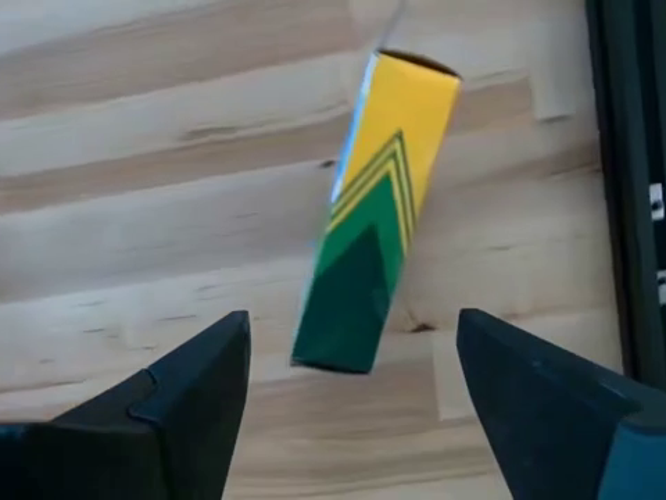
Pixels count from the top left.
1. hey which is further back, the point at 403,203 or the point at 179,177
The point at 179,177
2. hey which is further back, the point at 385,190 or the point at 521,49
The point at 521,49
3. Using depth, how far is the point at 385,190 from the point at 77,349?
182 mm
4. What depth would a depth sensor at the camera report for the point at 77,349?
226 mm
